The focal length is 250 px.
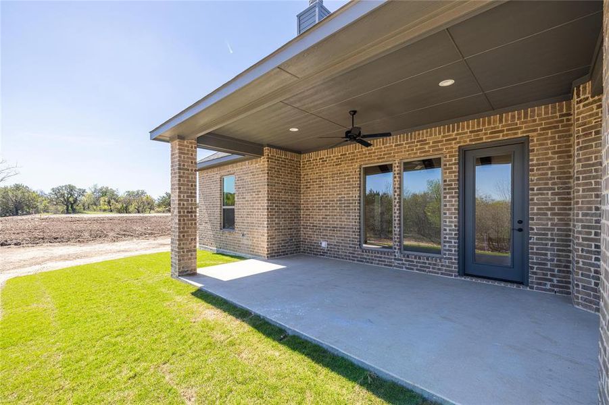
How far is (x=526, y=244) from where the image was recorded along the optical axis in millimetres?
4121

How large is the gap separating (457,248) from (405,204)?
1.33 meters

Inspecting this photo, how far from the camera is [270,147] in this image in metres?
6.88

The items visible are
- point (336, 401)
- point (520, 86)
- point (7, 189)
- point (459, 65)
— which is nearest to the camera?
point (336, 401)

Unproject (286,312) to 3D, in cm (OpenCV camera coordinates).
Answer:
(-23, 140, 321)

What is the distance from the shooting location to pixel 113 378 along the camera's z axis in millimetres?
2047

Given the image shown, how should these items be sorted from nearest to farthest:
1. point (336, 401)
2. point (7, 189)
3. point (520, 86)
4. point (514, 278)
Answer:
1. point (336, 401)
2. point (520, 86)
3. point (514, 278)
4. point (7, 189)

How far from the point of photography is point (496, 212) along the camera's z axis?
446 cm

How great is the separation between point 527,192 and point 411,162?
2.04 metres

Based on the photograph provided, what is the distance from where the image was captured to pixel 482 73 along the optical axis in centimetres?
311

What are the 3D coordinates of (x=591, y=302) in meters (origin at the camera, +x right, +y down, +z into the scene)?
(3.59, 1.25, 3.15)

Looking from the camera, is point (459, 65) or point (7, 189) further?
point (7, 189)

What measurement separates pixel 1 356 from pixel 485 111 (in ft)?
22.9

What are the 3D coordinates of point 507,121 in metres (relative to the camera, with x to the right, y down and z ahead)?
(3.46, -1.37, 4.29)

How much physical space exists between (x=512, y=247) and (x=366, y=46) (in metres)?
4.17

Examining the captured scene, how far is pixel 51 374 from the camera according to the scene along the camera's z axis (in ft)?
6.91

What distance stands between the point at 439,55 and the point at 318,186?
472 centimetres

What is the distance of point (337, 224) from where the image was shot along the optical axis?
22.0 ft

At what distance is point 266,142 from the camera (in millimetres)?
6504

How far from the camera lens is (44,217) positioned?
17.0 metres

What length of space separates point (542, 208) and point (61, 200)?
49.7 meters

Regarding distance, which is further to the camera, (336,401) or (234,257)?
(234,257)

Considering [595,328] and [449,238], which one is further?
[449,238]
